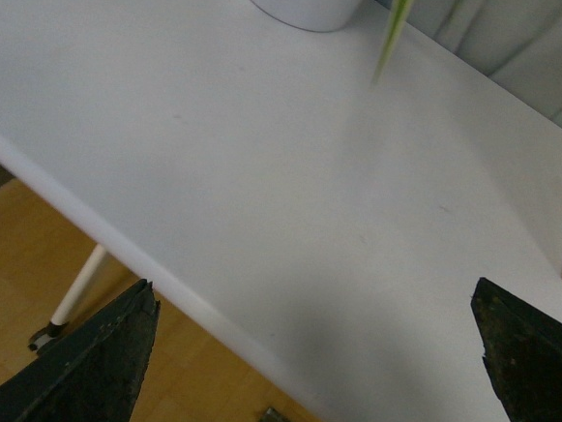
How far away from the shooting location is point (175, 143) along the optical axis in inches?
11.66

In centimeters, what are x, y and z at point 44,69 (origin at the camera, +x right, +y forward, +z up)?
(-18.3, 29.7, 11.0)

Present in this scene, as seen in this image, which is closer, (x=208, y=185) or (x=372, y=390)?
(x=372, y=390)

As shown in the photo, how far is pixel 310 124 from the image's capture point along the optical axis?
36.2cm

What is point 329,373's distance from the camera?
23.2 cm

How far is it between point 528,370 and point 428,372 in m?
0.19

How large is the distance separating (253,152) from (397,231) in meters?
0.14

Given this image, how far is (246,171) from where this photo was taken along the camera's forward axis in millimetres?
303

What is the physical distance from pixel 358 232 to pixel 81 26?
11.75 inches

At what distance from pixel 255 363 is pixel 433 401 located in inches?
4.64

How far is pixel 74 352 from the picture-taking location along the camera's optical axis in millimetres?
69

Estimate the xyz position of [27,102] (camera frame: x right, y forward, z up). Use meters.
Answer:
(-0.182, 0.273, 0.078)

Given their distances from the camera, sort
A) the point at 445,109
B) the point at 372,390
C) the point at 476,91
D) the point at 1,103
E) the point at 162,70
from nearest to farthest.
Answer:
the point at 372,390 < the point at 1,103 < the point at 162,70 < the point at 445,109 < the point at 476,91

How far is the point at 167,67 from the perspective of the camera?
34.5cm

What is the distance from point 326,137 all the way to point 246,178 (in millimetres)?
100

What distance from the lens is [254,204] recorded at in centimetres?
28.8

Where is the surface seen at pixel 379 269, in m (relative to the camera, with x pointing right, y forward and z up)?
(0.074, 0.291, -0.044)

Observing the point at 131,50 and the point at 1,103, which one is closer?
the point at 1,103

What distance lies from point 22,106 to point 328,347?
0.27 metres

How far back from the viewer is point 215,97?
0.34m

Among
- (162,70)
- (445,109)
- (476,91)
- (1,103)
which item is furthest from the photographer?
(476,91)

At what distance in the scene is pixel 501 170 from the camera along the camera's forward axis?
0.42 m

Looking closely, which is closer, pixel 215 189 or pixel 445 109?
pixel 215 189
